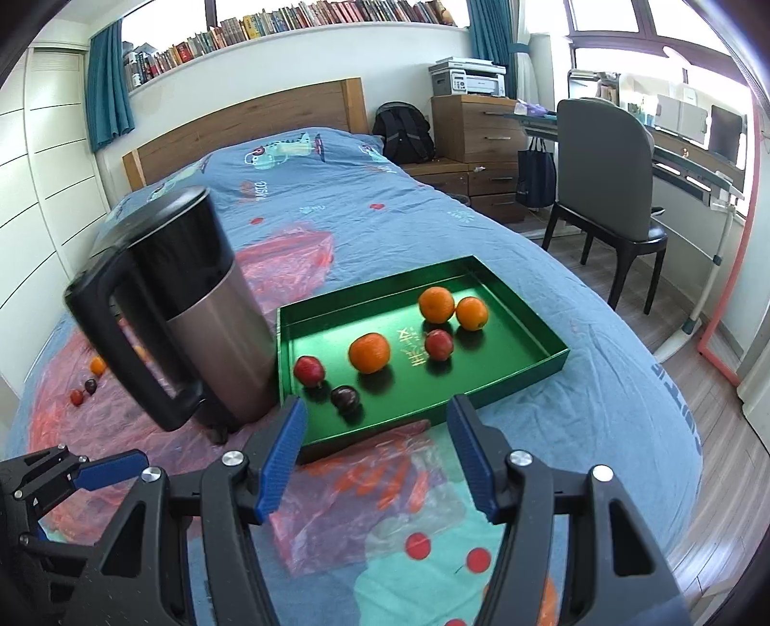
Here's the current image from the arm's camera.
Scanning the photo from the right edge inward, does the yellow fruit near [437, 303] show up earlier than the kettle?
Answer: yes
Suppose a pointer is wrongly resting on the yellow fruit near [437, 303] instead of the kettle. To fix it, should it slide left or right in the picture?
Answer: left
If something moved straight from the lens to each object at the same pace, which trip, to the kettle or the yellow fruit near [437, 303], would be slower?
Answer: the yellow fruit
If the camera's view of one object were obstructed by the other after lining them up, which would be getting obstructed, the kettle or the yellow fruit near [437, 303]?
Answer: the yellow fruit
